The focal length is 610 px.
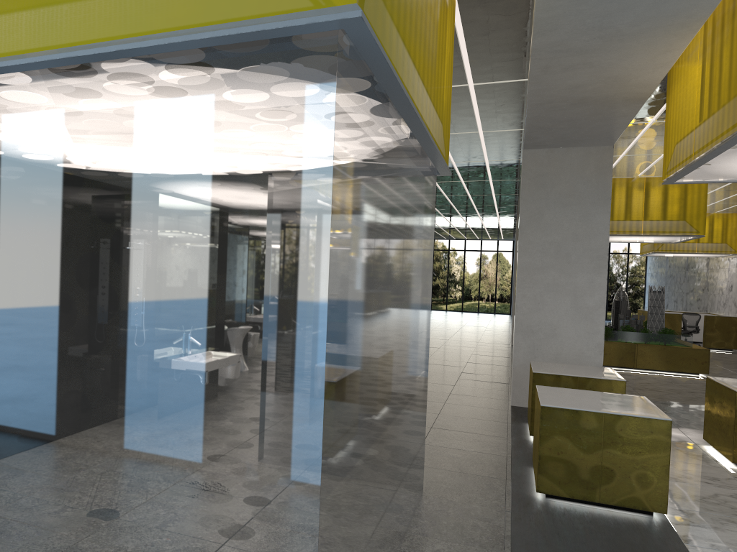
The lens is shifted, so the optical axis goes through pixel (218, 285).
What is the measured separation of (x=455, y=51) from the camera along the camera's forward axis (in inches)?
349

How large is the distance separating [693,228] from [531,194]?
9041 mm

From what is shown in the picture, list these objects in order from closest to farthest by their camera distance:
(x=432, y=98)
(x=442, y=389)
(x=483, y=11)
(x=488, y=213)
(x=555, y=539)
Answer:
1. (x=432, y=98)
2. (x=555, y=539)
3. (x=483, y=11)
4. (x=442, y=389)
5. (x=488, y=213)

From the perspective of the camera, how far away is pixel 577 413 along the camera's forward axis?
7121mm

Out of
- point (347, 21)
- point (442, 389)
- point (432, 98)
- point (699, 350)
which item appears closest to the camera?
point (347, 21)

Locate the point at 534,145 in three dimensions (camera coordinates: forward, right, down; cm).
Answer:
(1236, 635, -282)

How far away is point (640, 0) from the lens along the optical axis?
5.93 metres

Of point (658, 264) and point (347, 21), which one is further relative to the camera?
point (658, 264)

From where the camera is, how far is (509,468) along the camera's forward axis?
8543 millimetres

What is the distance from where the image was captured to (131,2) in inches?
142

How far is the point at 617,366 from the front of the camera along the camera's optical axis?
19.0m

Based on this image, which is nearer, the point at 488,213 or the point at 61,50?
the point at 61,50

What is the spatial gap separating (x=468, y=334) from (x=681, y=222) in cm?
1225

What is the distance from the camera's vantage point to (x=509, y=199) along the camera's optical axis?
80.6 ft

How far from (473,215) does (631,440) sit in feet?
85.4

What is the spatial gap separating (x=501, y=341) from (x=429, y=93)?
24020mm

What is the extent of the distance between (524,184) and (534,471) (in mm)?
6963

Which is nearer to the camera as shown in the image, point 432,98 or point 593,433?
point 432,98

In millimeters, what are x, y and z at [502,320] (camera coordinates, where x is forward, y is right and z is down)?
(41450, 19072, 2355)

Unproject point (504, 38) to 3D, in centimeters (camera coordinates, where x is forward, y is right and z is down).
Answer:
(834, 388, -336)

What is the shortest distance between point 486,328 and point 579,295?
75.2 ft

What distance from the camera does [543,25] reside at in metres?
6.59

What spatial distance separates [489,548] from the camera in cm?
596
